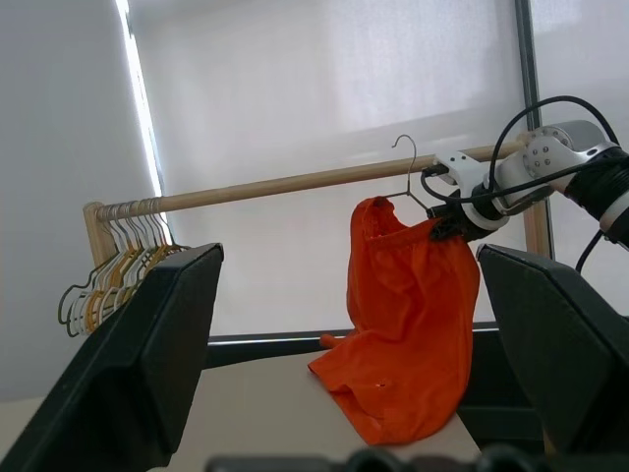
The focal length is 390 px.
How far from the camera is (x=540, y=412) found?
0.254ft

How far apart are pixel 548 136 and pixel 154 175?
1216mm

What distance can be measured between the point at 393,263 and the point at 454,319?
11.4 centimetres

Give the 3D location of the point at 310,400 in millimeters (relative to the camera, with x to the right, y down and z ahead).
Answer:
(-6, 236, 556)

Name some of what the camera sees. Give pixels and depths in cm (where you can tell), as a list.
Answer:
- hook (414, 154)
- wooden rail (295, 182): 76.5 cm
- shorts (405, 325): 58.5 cm

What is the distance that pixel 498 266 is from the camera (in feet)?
0.324

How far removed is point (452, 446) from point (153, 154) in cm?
124.7

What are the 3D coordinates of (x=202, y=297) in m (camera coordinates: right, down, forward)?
(-0.025, 0.013, 0.086)

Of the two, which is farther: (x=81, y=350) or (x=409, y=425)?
(x=409, y=425)

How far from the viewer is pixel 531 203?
0.408m

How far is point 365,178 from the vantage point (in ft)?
2.236

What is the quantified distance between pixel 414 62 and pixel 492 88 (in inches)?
9.22

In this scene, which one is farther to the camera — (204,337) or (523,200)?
(523,200)

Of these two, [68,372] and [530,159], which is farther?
[530,159]

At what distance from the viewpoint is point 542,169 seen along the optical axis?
1.253ft

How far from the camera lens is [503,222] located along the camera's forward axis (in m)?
0.436

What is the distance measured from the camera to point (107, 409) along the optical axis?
0.061 m

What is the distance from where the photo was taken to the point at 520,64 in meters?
1.060
